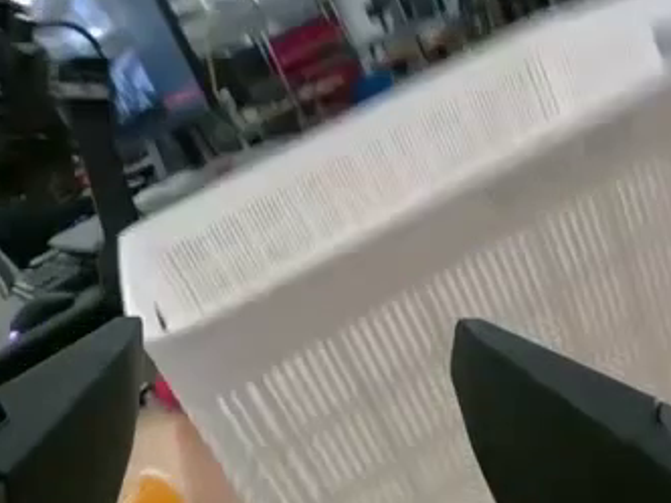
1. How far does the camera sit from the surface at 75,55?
0.471 meters
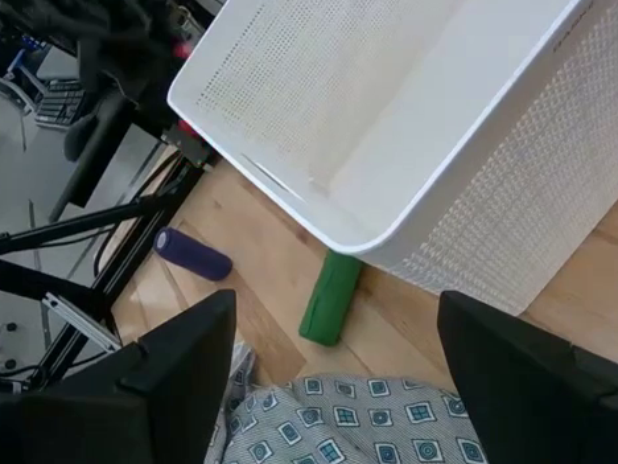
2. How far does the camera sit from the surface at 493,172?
0.198 meters
